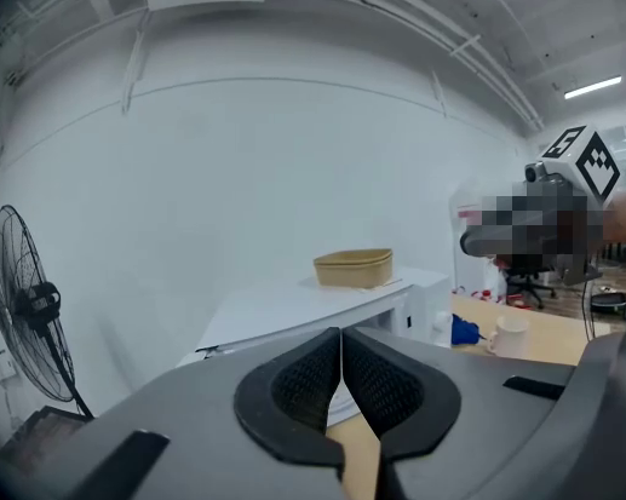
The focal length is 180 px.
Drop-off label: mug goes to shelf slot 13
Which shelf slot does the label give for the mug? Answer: The label gives shelf slot 13.
quick q: the spot at (x=266, y=147) under 2200 millimeters from the cam? True or false? Answer: true
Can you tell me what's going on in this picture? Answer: A gripper with black textured fingers faces a white appliance with a tan container on top, with a mug on the table, a black fan to the left and another device held up on the right.
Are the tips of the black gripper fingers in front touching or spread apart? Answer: The tips are touching or very nearly so.
How far does the spot at (x=260, y=251) lie from the point of view of this shot (mm)? Answer: roughly 962 millimeters
How far into the scene is the microwave at (x=309, y=306), counting from the camera (mm)? Answer: roughly 307 millimeters
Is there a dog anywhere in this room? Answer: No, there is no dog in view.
